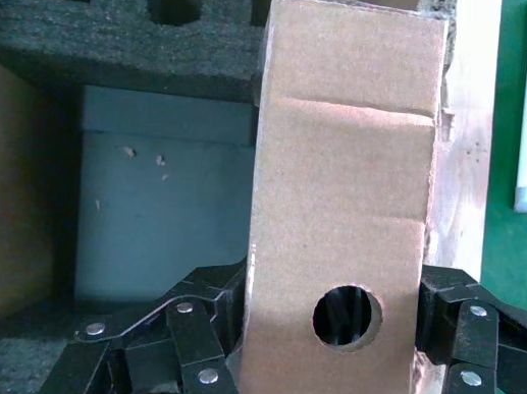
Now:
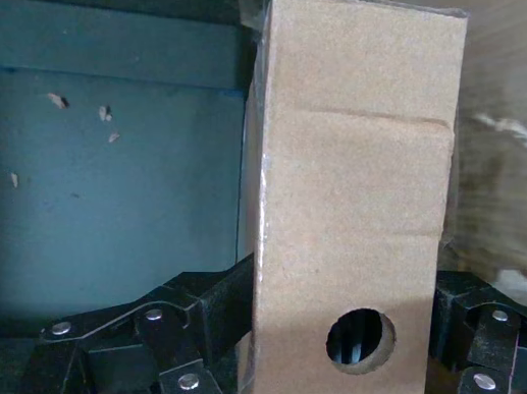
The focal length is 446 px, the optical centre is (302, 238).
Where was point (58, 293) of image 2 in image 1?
[122, 284]
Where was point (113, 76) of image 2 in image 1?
[168, 136]
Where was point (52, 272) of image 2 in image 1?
[118, 269]
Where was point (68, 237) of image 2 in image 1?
[131, 245]
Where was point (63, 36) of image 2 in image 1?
[138, 110]
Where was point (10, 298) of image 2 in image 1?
[89, 286]
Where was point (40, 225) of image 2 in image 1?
[113, 236]
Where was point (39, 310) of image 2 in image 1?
[107, 296]
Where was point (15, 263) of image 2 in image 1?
[94, 262]
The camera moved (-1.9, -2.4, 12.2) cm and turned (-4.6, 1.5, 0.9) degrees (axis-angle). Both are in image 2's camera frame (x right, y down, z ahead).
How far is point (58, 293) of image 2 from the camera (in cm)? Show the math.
Same point in image 1: (122, 284)
Lens distortion: small
With the camera's turn undone = (122, 284) rotated by (4.6, -1.5, -0.9) degrees = (110, 251)
Disparity in x = 110 - 58 = 52 px
Pixels from centre = 110 - 302 = -192 px
Depth = (focal length * move right - pixels from centre * move ahead) / disparity = (446 * (-1.9) - (-192) * 12.2) / 52 = (-847.4 - (-2342.4)) / 52 = 1495 / 52 = 28.8 cm
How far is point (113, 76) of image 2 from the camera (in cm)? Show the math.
Same point in image 1: (168, 136)
Lens distortion: small
With the camera's turn undone = (168, 136) rotated by (4.6, -1.5, -0.9) degrees = (150, 99)
Disparity in x = 150 - 113 = 37 px
Pixels from centre = 150 - 302 = -152 px
Depth = (focal length * move right - pixels from centre * move ahead) / disparity = (446 * (-1.9) - (-152) * 12.2) / 37 = (-847.4 - (-1854.4)) / 37 = 1007 / 37 = 27.2 cm
